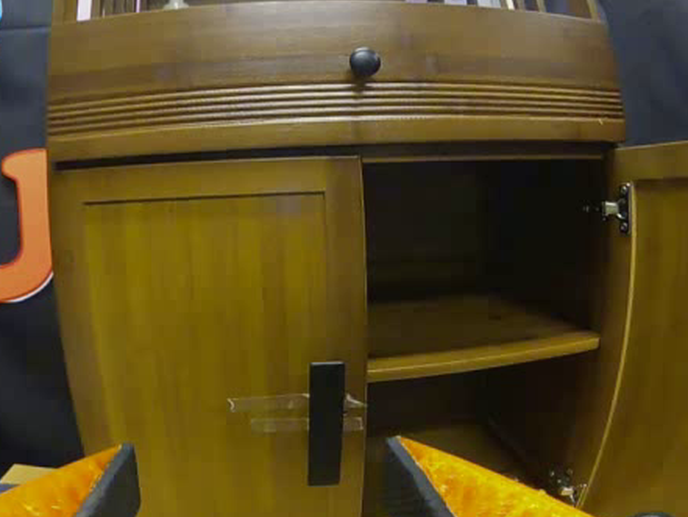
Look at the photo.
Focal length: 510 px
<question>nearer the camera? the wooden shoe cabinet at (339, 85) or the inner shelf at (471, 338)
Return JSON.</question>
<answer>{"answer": "wooden shoe cabinet"}</answer>
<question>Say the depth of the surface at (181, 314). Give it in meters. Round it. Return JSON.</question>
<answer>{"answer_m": 0.39}</answer>
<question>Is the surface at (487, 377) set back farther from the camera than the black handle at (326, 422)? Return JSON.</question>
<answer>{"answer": true}</answer>
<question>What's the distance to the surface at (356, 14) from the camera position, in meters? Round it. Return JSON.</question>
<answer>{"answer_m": 0.38}</answer>
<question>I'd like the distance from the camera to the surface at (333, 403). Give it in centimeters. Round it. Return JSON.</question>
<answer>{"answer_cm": 40}</answer>
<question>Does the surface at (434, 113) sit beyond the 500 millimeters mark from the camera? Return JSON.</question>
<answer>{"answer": false}</answer>
